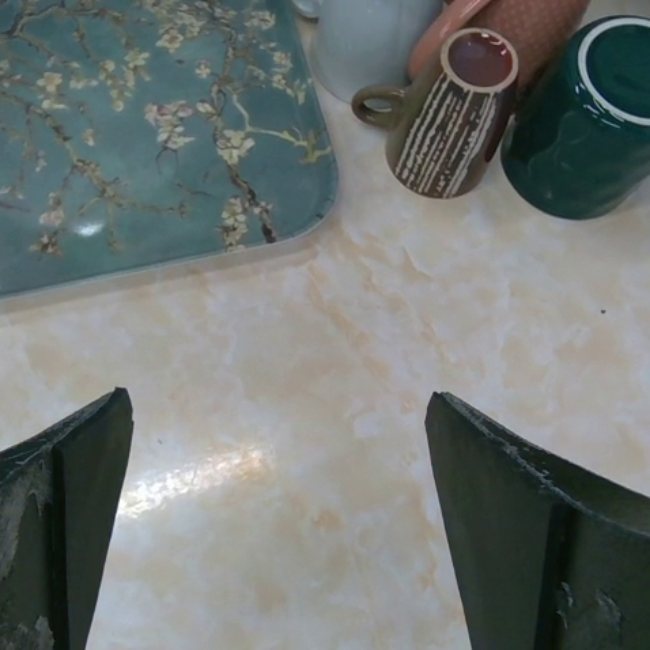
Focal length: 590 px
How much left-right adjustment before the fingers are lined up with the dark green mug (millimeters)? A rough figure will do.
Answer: Something like 166 mm to the right.
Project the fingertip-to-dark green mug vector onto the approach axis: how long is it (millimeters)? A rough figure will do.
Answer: 196 mm.
